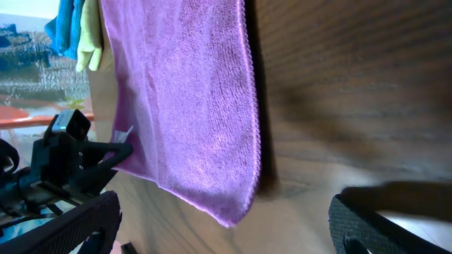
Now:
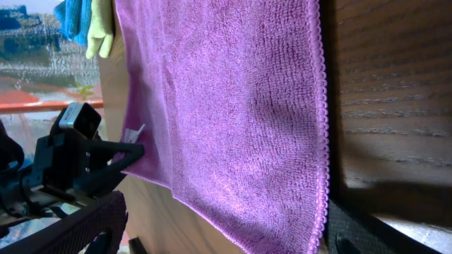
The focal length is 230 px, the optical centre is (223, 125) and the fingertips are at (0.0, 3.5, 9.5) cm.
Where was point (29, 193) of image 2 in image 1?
[26, 192]
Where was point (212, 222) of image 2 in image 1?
[188, 200]
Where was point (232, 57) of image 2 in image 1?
[196, 60]
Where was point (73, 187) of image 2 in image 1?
[68, 183]
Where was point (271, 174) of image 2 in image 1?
[228, 149]
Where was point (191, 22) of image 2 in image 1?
[166, 34]
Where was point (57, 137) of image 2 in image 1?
[52, 139]
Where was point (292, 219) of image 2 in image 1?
[242, 182]
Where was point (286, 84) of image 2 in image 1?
[230, 76]
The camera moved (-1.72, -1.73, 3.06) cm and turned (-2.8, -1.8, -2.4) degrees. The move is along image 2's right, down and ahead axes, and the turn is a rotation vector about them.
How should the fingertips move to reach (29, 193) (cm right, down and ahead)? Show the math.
In image 1: (26, 192)
Lens distortion: small
Without the rotation = (26, 192) rotated by (2.8, 1.8, 2.4) degrees = (38, 171)
Shift in y = 171 − 193 = -22 px
Pixels from centre = 171 − 125 = 46 px
Depth = (focal length × move down − pixels from centre × move ahead) / shift = (230 × (-1.73) − 46 × 3.06) / (-22) = (-397.9 − 140.76) / (-22) = -538.66 / (-22) = 24.5 cm
Right of the camera ≈ -21.0 cm
Down from the camera ≈ 7.3 cm
Offset = (right, down, depth) − fingertips = (-21.0, 7.3, 24.5) − (0.0, 3.5, 9.5) = (-21.0, 3.8, 15.0) cm
If I closed now, would that point be between the fingertips? no
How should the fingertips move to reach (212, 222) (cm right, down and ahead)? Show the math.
In image 1: (188, 200)
Lens distortion: small
Without the rotation = (188, 200) rotated by (2.8, 1.8, 2.4) degrees = (193, 186)
Shift in y = 186 − 222 = -36 px
Pixels from centre = 186 − 125 = 61 px
Depth = (focal length × move down − pixels from centre × move ahead) / shift = (230 × (-1.73) − 61 × 3.06) / (-36) = (-397.9 − 186.66) / (-36) = -584.56 / (-36) = 16.2 cm
Right of the camera = (x − centre x) × depth / focal length = (212 − 223) × 16.2 / 230 = -0.8 cm
Down from the camera = (y − centre y) × depth / focal length = (222 − 125) × 16.2 / 230 = 6.8 cm
Offset = (right, down, depth) − fingertips = (-0.8, 6.8, 16.2) − (0.0, 3.5, 9.5) = (-0.8, 3.3, 6.7) cm
If I closed now, would that point be between the fingertips? no
